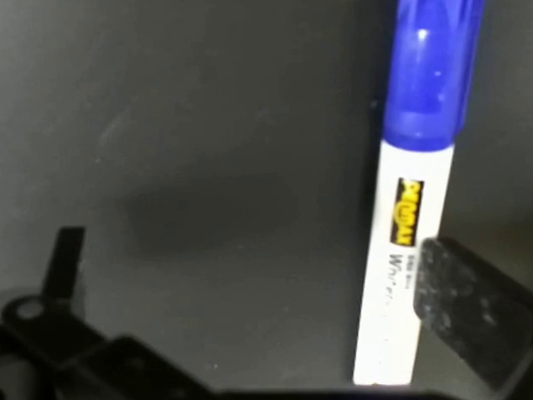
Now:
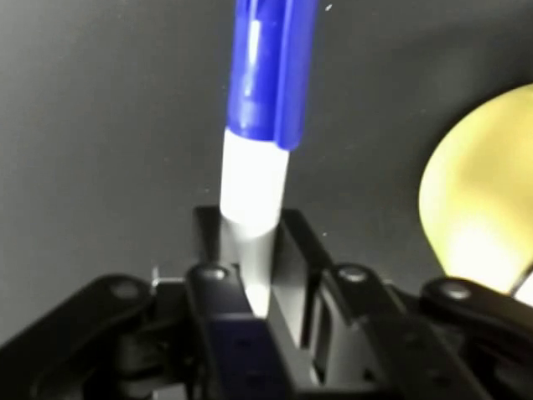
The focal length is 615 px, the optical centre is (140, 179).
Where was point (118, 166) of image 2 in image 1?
hidden
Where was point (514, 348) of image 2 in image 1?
on the gripper
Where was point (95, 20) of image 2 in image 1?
[67, 166]
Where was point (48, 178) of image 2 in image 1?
hidden
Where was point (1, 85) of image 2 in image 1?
out of view
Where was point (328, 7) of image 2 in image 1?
hidden
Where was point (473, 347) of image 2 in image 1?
on the gripper
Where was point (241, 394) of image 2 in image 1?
on the gripper
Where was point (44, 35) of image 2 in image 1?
out of view
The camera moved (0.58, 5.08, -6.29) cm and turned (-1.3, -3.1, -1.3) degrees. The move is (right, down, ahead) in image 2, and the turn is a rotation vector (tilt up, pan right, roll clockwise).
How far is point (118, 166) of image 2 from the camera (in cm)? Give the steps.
Same point in image 1: hidden, so can't triangulate
Estimated depth: about 25.5 cm
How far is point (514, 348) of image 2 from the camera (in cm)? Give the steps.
Same point in image 1: it moves with the camera, so can't triangulate
Estimated depth: about 10.6 cm
